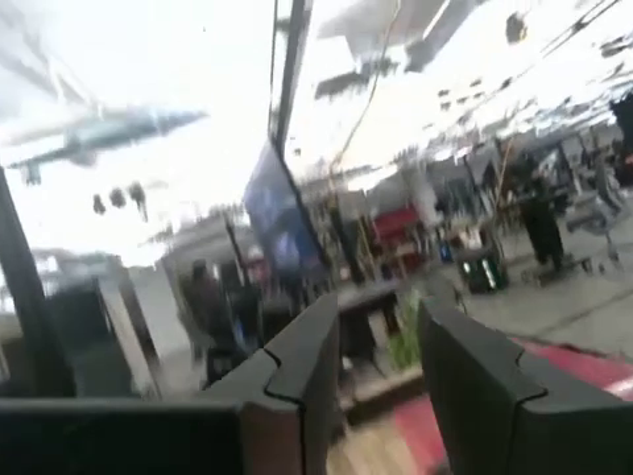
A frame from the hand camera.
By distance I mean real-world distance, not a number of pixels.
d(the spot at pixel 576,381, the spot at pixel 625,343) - 300.8 centimeters
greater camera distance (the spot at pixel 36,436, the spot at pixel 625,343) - The spot at pixel 625,343
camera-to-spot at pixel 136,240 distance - 402.8 centimeters
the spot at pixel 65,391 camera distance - 69.1 centimeters
